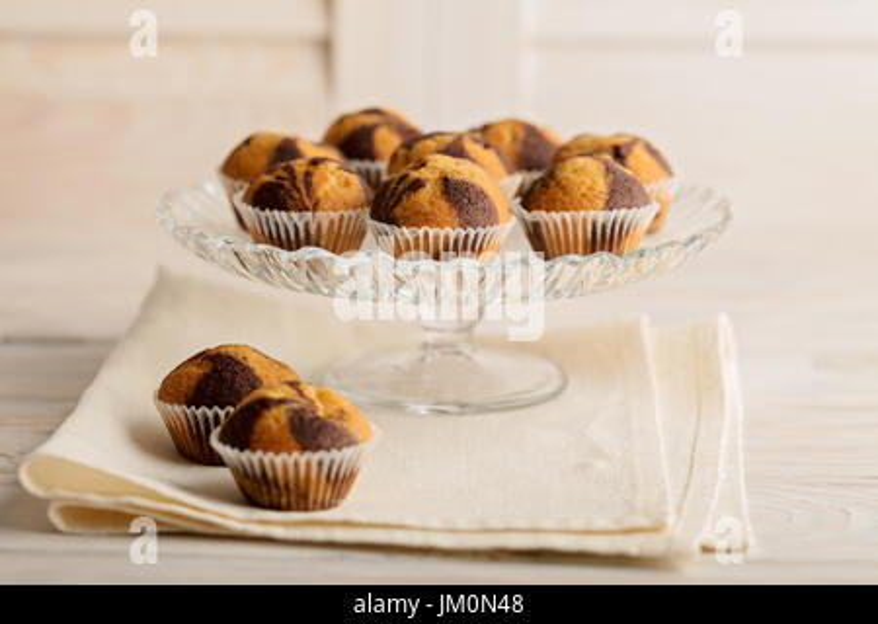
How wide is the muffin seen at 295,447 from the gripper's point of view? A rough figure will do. About 6cm.
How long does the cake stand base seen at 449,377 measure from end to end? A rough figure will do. Around 12cm, longest side.
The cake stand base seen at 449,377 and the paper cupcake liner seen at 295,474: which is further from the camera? The cake stand base is more distant.
